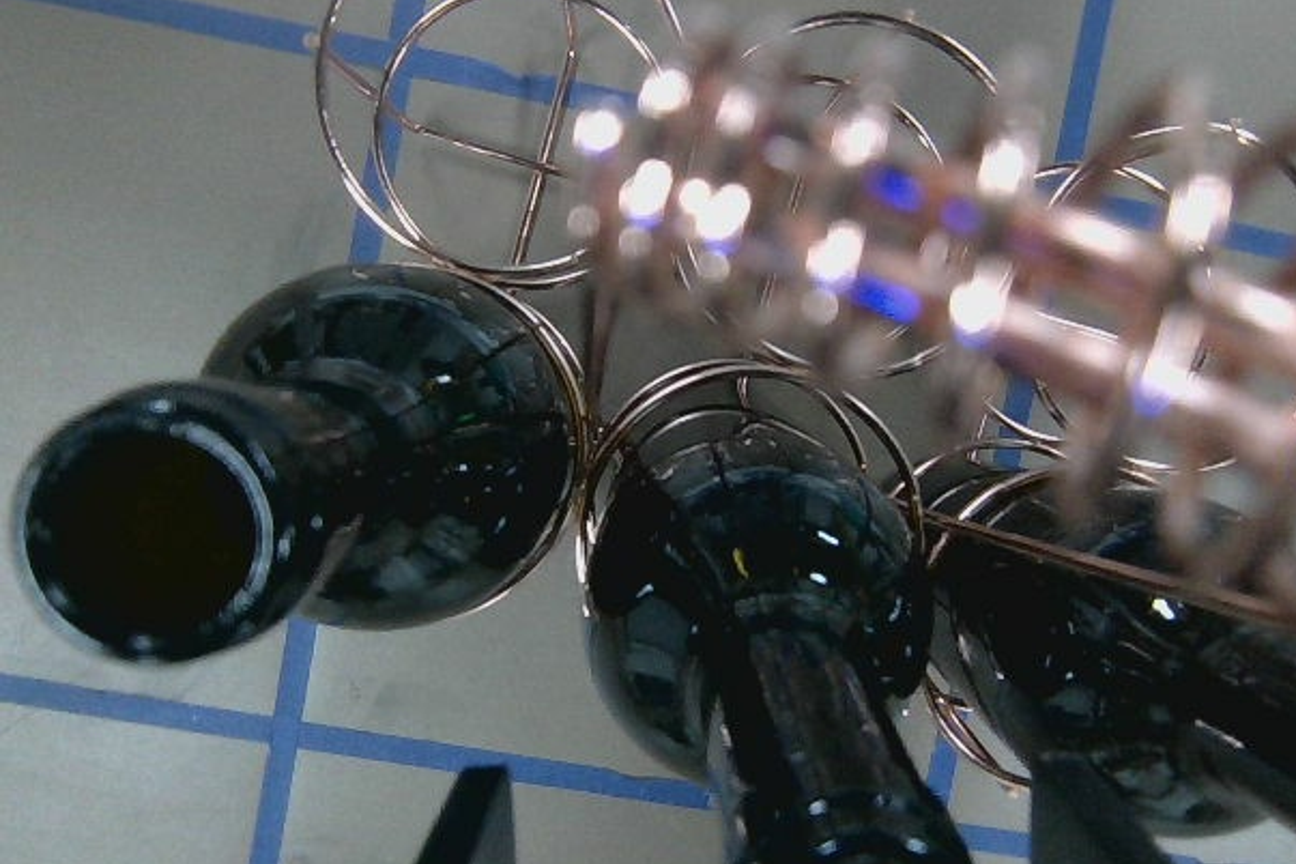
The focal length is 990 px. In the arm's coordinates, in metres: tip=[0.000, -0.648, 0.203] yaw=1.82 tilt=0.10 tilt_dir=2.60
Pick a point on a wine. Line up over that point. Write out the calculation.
Wine: pixel (742, 600)
Spot straight below the gripper: (690, 579)
Offset right in the picture ≈ -0.002 m
Offset up in the picture ≈ 0.028 m (measured parallel to the ground, though from here the point appears below the landing spot)
Picture right, in the arm's axes = (cos(yaw), sin(yaw)) = (cos(1.82), sin(1.82)) = (-0.247, 0.969)
Picture up, in the arm's axes = (-sin(yaw), cos(yaw)) = (-0.969, -0.247)
Move = offset right × picture right + offset up × picture up = -0.002 × (-0.247, 0.969) + 0.028 × (-0.969, -0.247) = (-0.027, -0.009) m
Goal = tip + move = (0.000, -0.648) + (-0.027, -0.009) = (-0.027, -0.657) m
Length of the move = √((-0.027)² + (-0.009)²) = 0.028 m
Lined up already (within 0.02 m)? 0.028 ≥ 0.02, so no
